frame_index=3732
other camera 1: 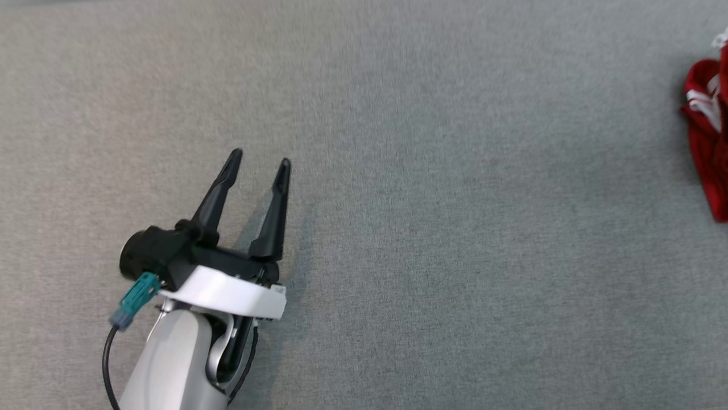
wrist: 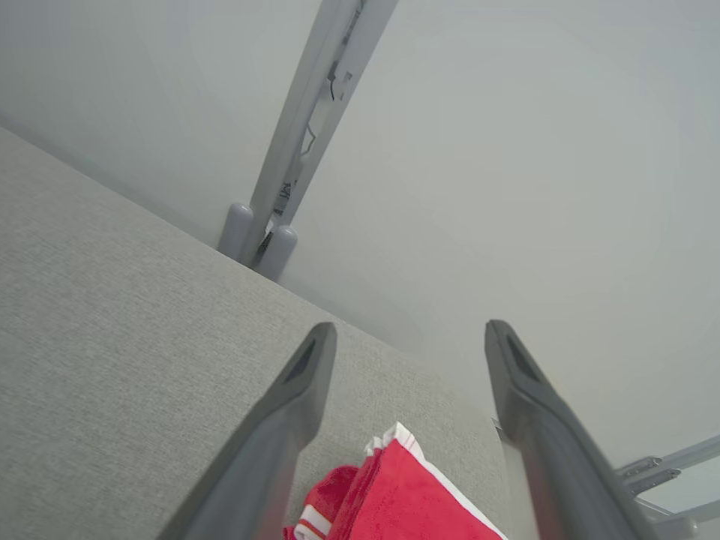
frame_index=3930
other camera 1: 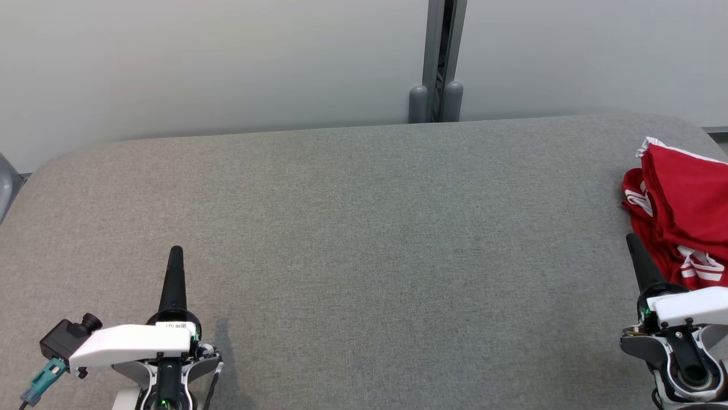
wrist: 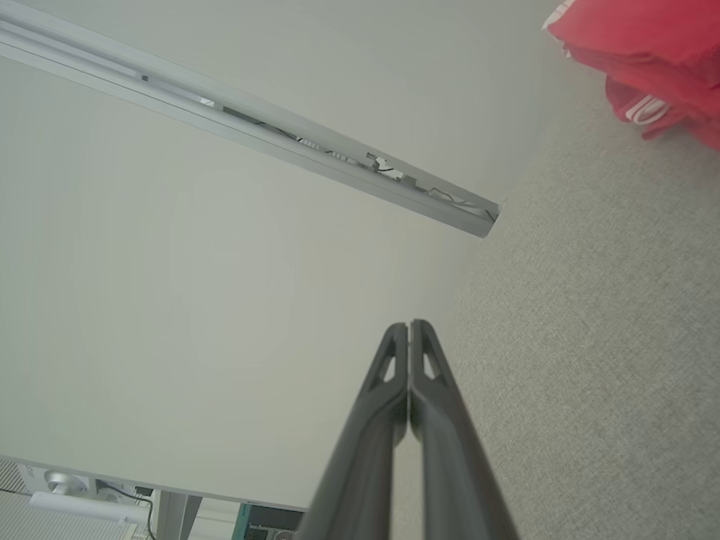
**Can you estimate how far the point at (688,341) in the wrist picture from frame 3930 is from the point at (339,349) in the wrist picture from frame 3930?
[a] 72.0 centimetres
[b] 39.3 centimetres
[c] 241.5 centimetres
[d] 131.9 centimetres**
[a] 72.0 centimetres

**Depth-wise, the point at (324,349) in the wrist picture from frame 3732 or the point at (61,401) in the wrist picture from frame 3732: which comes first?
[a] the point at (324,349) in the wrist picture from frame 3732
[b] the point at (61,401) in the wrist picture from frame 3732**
[a] the point at (324,349) in the wrist picture from frame 3732

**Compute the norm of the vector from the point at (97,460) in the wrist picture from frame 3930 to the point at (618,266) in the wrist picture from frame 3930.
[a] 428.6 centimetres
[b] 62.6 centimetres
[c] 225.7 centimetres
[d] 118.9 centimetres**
[d] 118.9 centimetres

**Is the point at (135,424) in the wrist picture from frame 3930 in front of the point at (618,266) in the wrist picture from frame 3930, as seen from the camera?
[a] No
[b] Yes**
[a] No

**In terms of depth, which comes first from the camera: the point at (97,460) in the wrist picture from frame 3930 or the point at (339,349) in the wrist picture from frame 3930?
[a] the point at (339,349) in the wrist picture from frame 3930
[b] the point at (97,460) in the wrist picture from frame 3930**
[a] the point at (339,349) in the wrist picture from frame 3930

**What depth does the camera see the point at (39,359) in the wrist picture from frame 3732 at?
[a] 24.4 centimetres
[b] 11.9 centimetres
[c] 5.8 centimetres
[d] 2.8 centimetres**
[a] 24.4 centimetres

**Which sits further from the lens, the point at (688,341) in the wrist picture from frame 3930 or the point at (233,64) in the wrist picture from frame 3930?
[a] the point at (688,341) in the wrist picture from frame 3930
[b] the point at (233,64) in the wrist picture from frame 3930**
[b] the point at (233,64) in the wrist picture from frame 3930

